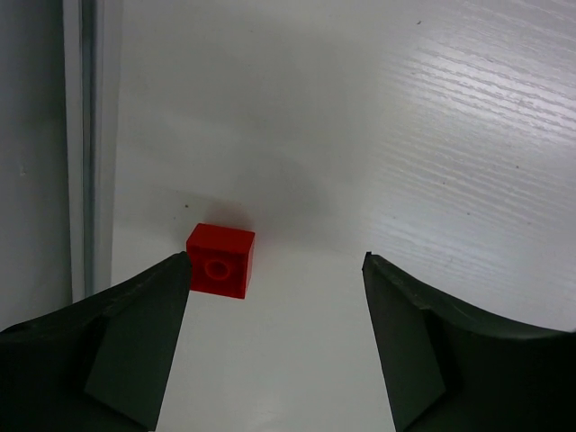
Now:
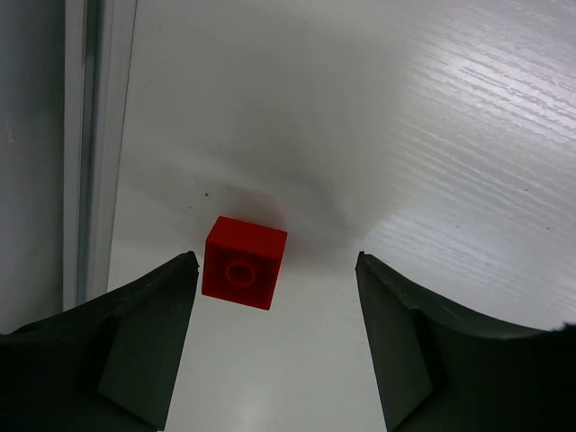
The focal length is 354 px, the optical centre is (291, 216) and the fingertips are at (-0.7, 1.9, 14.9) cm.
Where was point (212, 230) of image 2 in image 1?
[192, 235]
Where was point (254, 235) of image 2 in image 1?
[227, 236]
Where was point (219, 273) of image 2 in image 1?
[200, 270]
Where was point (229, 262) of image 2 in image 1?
[208, 260]
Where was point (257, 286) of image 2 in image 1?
[232, 279]
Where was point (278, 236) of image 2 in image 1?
[248, 236]
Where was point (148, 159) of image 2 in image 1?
[136, 180]
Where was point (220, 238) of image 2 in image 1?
[199, 240]
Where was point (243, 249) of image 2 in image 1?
[217, 248]
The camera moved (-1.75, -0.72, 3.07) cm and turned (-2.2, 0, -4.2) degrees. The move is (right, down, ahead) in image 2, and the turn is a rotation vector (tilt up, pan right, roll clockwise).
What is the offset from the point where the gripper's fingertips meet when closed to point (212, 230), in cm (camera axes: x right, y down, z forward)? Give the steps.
Same point in image 1: (192, 235)
Lens distortion: small
Without the rotation = (192, 235) rotated by (2.2, 0, 4.2) degrees = (191, 214)
Disparity in x = 191 − 212 = -21 px
Pixels from centre = 191 − 291 = -100 px
Depth = (focal length × move right − pixels from centre × move ahead) ÷ disparity = (354 × (-1.75) − (-100) × 3.07) ÷ (-21) = (-619.5 − (-307)) ÷ (-21) = -312.5 ÷ (-21) = 14.9 cm
Right of the camera = (x − centre x) × depth ÷ focal length = (212 − 291) × 14.9 ÷ 354 = -3.3 cm
Down from the camera = (y − centre y) × depth ÷ focal length = (230 − 216) × 14.9 ÷ 354 = 0.6 cm
Offset = (right, down, depth) − fingertips = (-3.3, 0.6, 14.9) − (-0.7, 1.9, 14.9) = (-2.6, -1.3, 0.0) cm
Is that point where the fingertips would close? maybe
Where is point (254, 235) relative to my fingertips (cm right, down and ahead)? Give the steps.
Same point in image 1: (227, 236)
Lens distortion: small
Without the rotation = (227, 236) rotated by (2.2, 0, 4.2) degrees = (226, 218)
Disparity in x = 226 − 254 = -28 px
Pixels from centre = 226 − 291 = -65 px
Depth = (focal length × move right − pixels from centre × move ahead) ÷ disparity = (354 × (-1.75) − (-65) × 3.07) ÷ (-28) = (-619.5 − (-199.55)) ÷ (-28) = -419.95 ÷ (-28) = 15.0 cm
Right of the camera = (x − centre x) × depth ÷ focal length = (254 − 291) × 15.0 ÷ 354 = -1.6 cm
Down from the camera = (y − centre y) × depth ÷ focal length = (235 − 216) × 15.0 ÷ 354 = 0.8 cm
Offset = (right, down, depth) − fingertips = (-1.6, 0.8, 15.0) − (-0.7, 1.9, 14.9) = (-0.9, -1.1, 0.1) cm
Is that point where the fingertips would close? maybe
